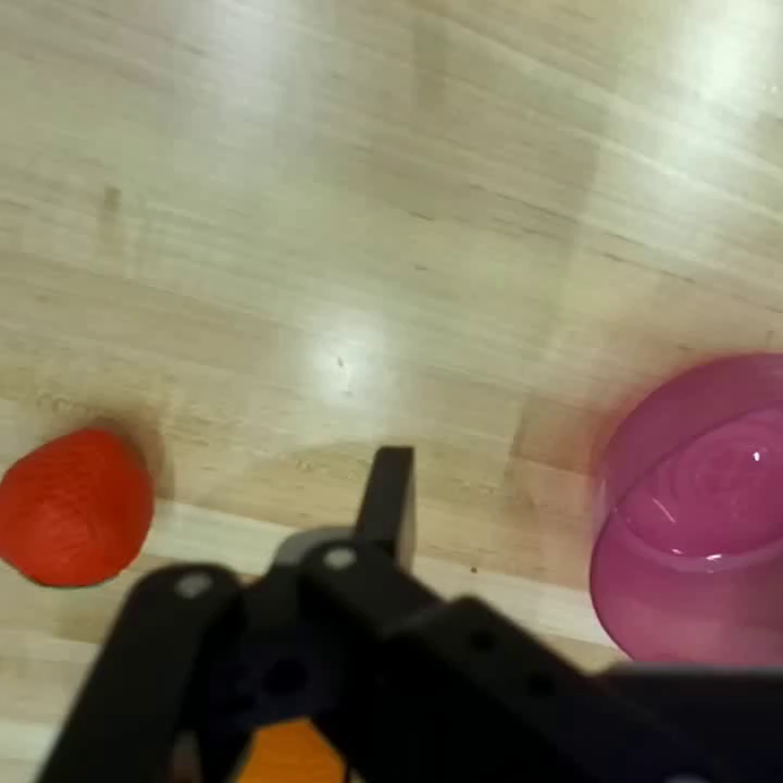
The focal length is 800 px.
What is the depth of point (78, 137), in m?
0.208
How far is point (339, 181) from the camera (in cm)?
21.9
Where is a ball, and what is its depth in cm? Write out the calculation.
Location: (72, 508)
Edge pixels: (40, 446), (107, 580)
Apparent size = sqrt((107 - 40)**2 + (580 - 446)**2) = 150 px
Real size ~ 4.4 cm
Distance from the camera = focal length * real size / apparent size = 800 * 4.4 / 150 = 23.5 cm
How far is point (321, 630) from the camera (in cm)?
10.8
